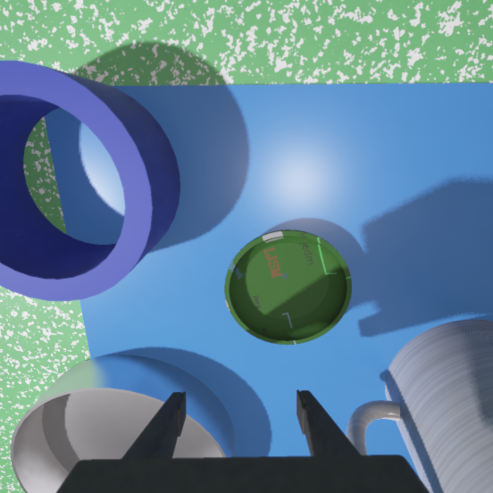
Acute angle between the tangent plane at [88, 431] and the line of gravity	90 deg
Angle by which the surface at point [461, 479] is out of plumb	0 deg
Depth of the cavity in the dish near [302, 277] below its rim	1 centimetre
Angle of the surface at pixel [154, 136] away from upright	0 deg
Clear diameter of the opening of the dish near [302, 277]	6 centimetres
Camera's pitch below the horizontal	70 deg
